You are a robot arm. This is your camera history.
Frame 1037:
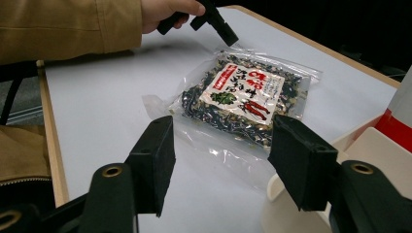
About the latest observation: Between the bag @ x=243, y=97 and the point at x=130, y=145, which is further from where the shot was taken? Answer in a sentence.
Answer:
Ranking the point at x=130, y=145 and the bag @ x=243, y=97 by depth, the farther comes out as the bag @ x=243, y=97.
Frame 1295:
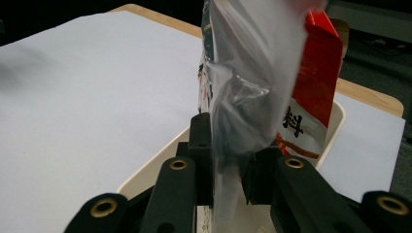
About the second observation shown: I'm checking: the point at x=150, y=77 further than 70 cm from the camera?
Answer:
No.
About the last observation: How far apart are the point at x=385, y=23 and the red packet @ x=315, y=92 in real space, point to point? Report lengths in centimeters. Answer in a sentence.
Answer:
The estimated distance from the red packet @ x=315, y=92 to the point at x=385, y=23 is 165.0 cm.
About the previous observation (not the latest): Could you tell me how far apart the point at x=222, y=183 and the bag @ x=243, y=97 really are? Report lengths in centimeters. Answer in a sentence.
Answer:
The distance of the point at x=222, y=183 from the bag @ x=243, y=97 is about 13.0 cm.
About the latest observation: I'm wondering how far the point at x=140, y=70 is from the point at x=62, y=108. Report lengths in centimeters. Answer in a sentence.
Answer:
The Euclidean distance from the point at x=62, y=108 to the point at x=140, y=70 measures 15.4 cm.
